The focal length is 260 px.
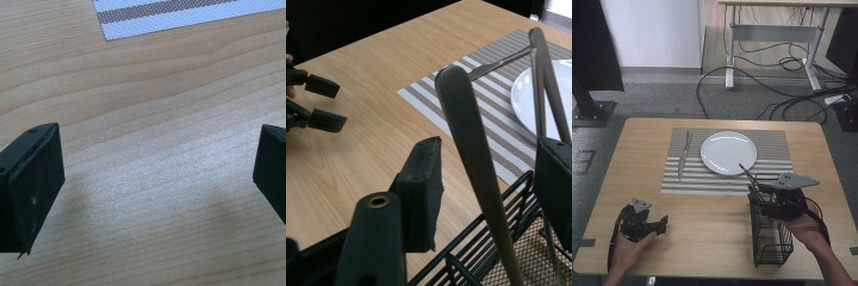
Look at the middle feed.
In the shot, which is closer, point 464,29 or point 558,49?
point 558,49

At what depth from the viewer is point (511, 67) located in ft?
1.407

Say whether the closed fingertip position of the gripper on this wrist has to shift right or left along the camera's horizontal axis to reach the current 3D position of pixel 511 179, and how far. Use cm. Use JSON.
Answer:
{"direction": "right", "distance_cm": 7.0}

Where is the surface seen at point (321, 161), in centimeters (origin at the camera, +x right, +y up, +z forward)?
(-13.3, -2.3, 34.7)

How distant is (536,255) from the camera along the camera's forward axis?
22.7cm

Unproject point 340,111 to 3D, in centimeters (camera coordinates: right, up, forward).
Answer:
(-13.0, 4.7, 40.8)

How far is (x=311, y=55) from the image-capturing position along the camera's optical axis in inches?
47.85

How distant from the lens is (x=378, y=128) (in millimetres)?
374

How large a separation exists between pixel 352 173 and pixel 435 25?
38.6cm

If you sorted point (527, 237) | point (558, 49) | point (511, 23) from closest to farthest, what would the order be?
point (527, 237), point (558, 49), point (511, 23)

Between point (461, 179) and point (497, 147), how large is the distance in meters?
0.065

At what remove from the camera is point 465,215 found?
268mm

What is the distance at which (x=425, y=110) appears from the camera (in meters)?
0.384

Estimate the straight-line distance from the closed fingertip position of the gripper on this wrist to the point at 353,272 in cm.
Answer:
7.4

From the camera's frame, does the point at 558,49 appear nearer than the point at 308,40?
Yes

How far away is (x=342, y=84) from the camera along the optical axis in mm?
456

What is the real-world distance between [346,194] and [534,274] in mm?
214

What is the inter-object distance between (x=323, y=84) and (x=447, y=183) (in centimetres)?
22.9

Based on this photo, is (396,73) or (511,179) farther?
(396,73)

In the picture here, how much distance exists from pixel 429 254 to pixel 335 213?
0.113 meters

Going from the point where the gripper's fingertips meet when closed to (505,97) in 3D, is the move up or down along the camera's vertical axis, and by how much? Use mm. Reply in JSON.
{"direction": "up", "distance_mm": 76}

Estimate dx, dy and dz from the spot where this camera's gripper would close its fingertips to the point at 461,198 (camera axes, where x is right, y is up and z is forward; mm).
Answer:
(11, -54, 172)

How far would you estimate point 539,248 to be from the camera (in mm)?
231

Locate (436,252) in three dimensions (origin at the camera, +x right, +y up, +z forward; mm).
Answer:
(8, -104, 249)

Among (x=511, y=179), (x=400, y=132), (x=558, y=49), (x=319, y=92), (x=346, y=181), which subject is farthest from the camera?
(x=558, y=49)

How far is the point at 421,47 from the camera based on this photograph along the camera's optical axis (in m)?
0.505

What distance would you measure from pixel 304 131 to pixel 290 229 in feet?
0.482
